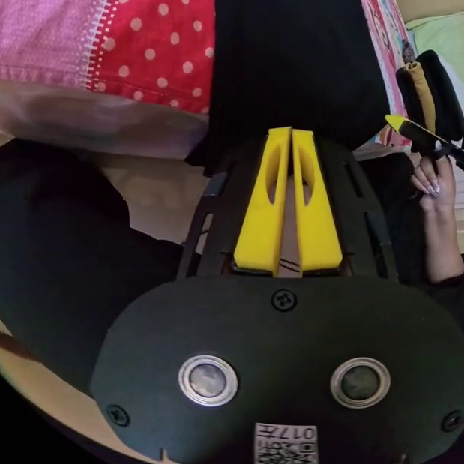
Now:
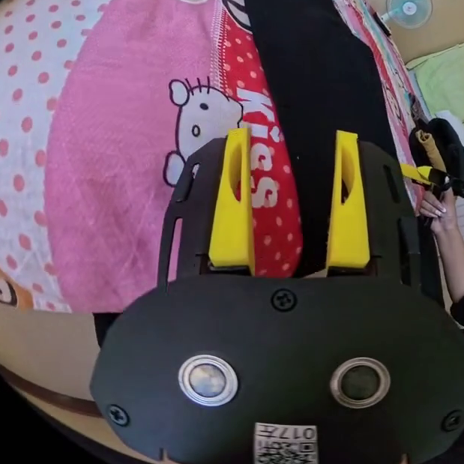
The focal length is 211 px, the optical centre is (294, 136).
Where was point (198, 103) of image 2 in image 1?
out of view
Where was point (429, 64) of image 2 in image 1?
[430, 26]
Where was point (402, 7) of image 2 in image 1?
out of view
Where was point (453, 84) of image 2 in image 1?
[452, 49]
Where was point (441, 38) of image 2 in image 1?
[444, 2]
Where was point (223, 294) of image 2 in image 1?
on the gripper
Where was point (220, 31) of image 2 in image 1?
out of view
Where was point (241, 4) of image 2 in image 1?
out of view
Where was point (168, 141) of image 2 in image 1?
out of view
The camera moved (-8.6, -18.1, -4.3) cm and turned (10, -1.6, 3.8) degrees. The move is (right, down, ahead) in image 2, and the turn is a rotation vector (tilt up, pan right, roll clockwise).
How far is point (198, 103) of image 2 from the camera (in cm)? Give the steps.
Same point in image 1: out of view, so can't triangulate
Depth ≈ 18.7 cm
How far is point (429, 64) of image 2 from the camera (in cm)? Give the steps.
Same point in image 1: (430, 26)
Lens distortion: too large to triangulate
Depth ≈ 257.7 cm
